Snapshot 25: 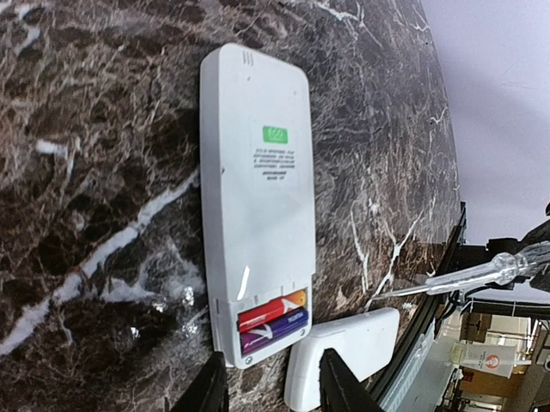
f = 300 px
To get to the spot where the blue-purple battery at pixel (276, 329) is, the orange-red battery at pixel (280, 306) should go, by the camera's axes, 0.1 cm to the left, 1.1 cm down and 0.1 cm back.
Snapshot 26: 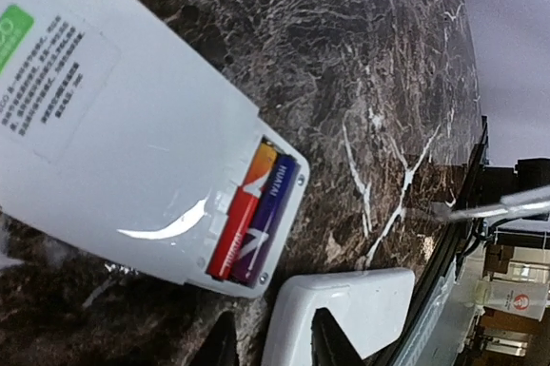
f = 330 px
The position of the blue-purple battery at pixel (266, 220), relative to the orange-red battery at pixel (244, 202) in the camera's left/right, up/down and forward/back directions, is 0.6 cm to the right, 0.7 cm down and 0.7 cm forward.
